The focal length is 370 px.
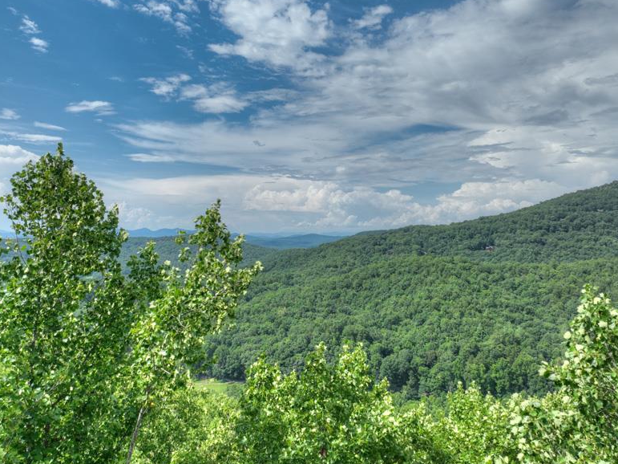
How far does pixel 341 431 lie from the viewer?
1395 centimetres

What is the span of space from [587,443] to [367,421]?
7782 mm

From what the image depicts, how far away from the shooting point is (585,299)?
9685 millimetres

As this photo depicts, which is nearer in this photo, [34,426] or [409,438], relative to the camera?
[34,426]

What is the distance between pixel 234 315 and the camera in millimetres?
12286

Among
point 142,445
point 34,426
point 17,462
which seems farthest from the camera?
point 142,445

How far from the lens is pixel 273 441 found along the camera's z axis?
48.5ft

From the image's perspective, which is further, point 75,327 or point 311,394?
point 311,394

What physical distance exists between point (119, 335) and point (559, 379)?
14.6m

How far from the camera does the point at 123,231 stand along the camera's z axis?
633 inches

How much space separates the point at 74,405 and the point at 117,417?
4.40 feet

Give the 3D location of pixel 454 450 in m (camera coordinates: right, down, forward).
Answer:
(8.53, 12.84, 21.39)

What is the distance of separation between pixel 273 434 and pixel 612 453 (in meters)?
11.2

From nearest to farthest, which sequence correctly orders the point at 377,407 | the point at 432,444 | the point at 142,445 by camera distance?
1. the point at 377,407
2. the point at 432,444
3. the point at 142,445

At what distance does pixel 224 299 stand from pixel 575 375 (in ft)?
32.6

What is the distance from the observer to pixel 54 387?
11490mm

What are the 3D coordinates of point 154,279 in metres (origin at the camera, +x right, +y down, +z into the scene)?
(-6.69, 2.10, 16.40)

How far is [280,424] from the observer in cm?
1515

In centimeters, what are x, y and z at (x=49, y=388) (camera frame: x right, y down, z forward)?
(-774, 470, 1130)

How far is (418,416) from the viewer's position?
2081cm

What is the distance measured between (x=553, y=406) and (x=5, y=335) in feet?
51.3

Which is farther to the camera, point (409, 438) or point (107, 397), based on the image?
point (409, 438)

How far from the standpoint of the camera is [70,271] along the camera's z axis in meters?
13.8
